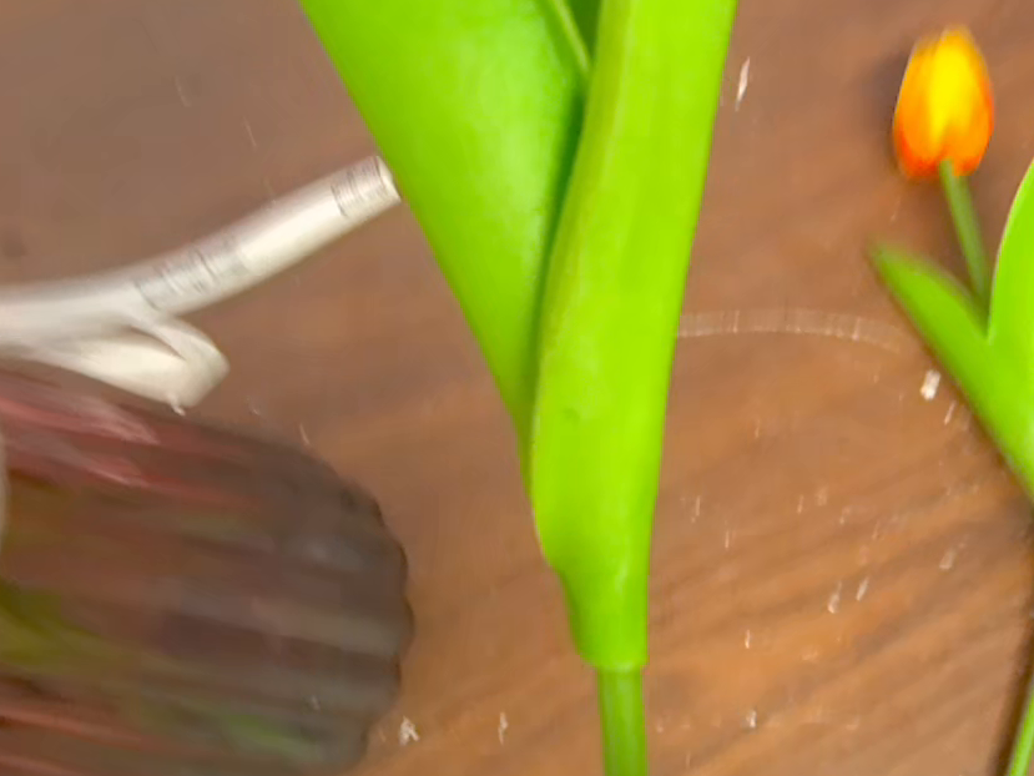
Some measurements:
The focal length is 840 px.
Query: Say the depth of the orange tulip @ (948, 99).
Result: About 30.7 centimeters.
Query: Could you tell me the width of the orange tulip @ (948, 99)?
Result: I'd say 3.4 centimeters.
